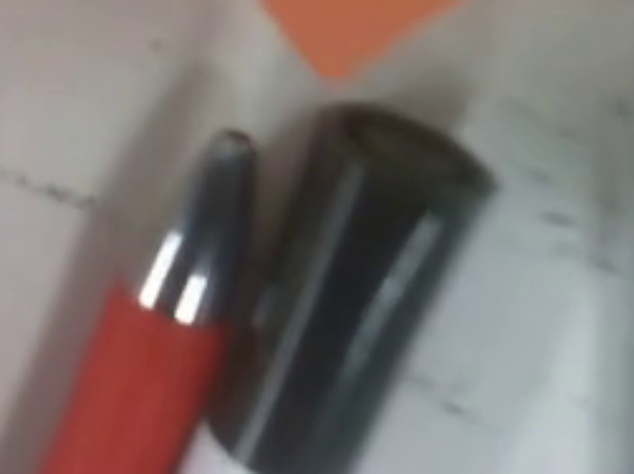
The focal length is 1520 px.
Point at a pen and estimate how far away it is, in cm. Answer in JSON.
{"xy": [157, 341], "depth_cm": 13.5}
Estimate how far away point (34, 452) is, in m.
0.147
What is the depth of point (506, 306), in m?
0.144
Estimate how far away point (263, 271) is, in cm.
13.6
